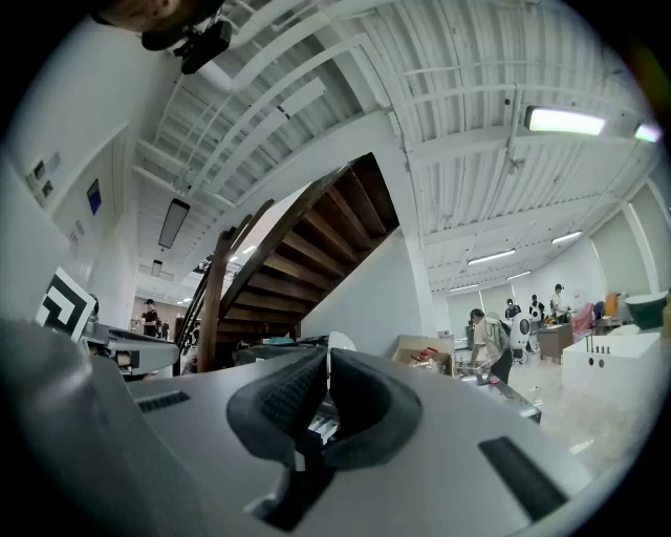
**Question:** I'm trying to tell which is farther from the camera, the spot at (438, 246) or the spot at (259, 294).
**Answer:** spot at (438, 246)

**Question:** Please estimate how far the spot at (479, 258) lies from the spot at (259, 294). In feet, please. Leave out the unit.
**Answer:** 13

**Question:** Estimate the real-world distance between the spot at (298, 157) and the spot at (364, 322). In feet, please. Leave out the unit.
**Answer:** 6

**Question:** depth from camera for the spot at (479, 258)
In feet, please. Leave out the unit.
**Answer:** 8

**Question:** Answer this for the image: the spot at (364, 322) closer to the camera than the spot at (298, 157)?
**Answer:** no

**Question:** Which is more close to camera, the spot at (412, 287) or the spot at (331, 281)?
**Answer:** spot at (412, 287)

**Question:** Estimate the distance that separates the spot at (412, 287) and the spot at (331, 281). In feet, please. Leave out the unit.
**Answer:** 4

